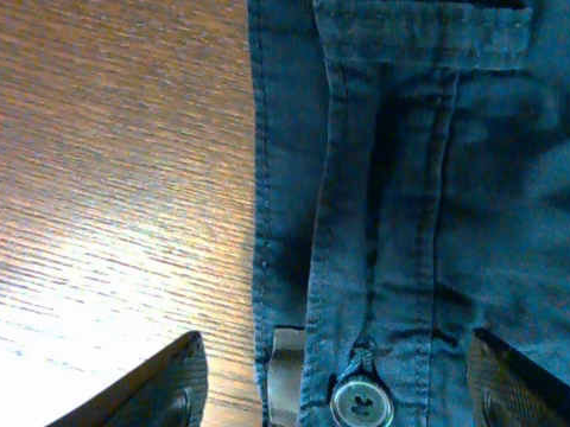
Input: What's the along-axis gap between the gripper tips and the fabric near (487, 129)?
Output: Close to 26 millimetres.
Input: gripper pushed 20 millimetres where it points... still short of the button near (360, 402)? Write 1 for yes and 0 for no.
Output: 0
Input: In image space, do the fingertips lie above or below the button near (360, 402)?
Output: In the image, the fingertips are above the button near (360, 402).
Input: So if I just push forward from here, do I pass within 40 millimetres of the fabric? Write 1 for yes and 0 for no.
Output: 0
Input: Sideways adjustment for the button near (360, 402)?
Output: Best guess: 7 millimetres to the right.
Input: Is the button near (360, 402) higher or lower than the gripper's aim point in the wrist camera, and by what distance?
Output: Jog 28 millimetres down.
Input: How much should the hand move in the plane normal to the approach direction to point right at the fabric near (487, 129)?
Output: Go 38 millimetres to the right and 49 millimetres up.
